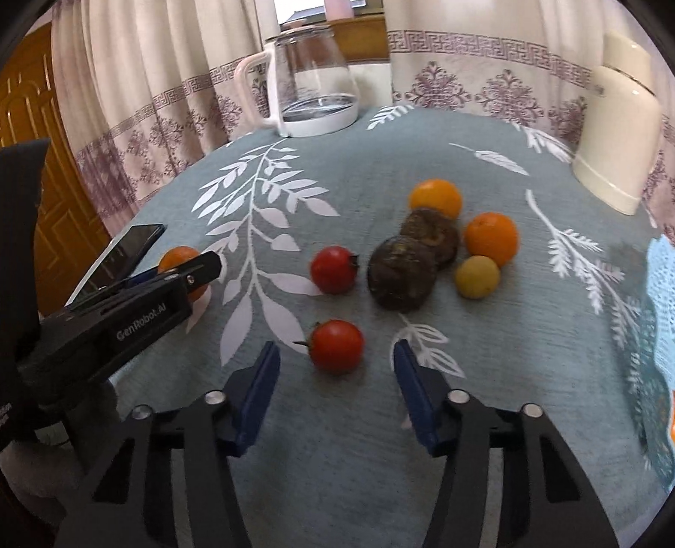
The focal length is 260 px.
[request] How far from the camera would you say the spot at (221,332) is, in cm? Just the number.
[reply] 15.7
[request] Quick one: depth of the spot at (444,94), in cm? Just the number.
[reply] 41.8
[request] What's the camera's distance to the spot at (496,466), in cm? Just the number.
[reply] 8.2
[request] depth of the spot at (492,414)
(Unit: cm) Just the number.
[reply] 6.5
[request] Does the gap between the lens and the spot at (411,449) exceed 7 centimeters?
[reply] Yes.
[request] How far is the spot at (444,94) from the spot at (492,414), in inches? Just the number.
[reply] 22.5
